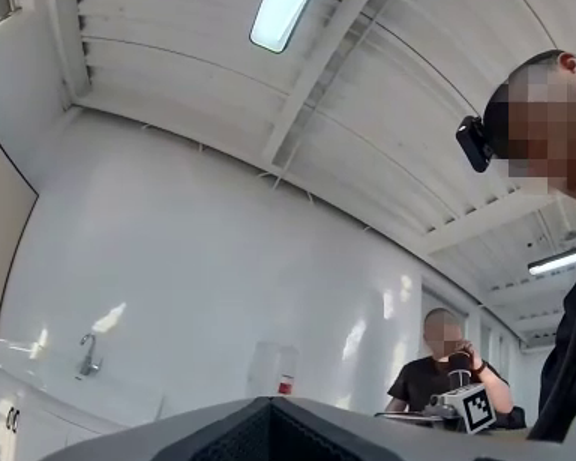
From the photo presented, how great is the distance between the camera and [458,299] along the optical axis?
2.781 meters

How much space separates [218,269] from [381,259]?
5.476 ft

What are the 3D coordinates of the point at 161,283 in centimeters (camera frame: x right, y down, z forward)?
(-83.9, 31.8, 132.5)

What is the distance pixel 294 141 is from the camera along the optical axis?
6.300ft

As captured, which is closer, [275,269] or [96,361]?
[96,361]

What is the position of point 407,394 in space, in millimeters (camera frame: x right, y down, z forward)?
(644, 794, 894)

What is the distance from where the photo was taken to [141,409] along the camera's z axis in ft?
2.476

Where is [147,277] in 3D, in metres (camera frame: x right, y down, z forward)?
(-0.927, 0.272, 1.304)

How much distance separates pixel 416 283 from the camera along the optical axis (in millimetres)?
2415

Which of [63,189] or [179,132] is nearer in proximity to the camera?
[63,189]

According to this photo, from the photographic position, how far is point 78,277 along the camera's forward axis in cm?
110.3

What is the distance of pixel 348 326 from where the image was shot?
1771mm

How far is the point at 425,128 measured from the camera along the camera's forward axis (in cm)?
154.1

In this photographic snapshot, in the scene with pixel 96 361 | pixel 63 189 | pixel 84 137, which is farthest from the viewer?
pixel 84 137

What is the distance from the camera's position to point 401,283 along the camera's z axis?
90.29 inches

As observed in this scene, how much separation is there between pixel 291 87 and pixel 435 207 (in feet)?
5.488

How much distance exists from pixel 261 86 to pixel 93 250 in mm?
1641

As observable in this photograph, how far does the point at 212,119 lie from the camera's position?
1.878 meters

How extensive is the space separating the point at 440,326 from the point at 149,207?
1.994 meters

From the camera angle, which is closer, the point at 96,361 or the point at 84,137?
the point at 96,361

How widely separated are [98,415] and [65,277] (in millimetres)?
987

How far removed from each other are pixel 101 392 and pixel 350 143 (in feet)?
7.890

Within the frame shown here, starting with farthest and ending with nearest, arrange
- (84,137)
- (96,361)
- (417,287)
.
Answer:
1. (417,287)
2. (84,137)
3. (96,361)
